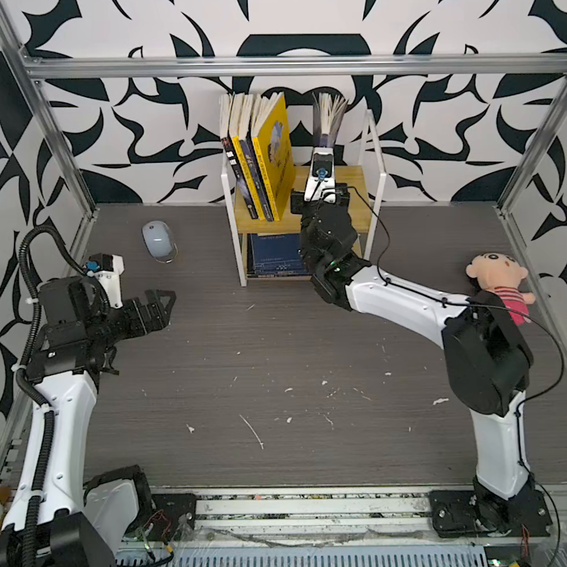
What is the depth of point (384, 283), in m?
0.64
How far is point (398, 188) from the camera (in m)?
1.25
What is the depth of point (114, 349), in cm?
71.3
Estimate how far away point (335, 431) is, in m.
0.85
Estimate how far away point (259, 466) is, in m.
0.81
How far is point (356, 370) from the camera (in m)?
0.94
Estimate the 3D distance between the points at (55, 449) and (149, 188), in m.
0.88
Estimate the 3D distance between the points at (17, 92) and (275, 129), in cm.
60.3
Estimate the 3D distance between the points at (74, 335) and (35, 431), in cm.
15.3
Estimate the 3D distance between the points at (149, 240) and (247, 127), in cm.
41.8
